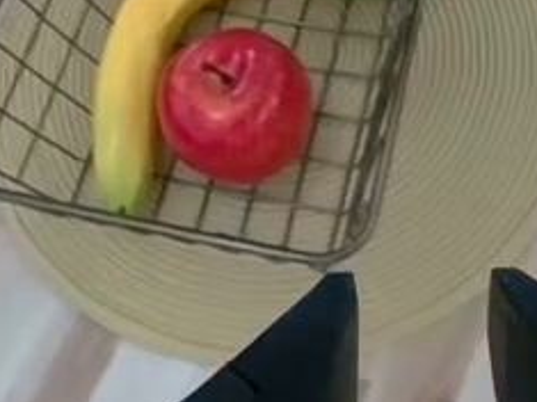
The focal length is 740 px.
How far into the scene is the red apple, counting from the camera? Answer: About 370mm.
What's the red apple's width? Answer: Around 76mm, I'd say.
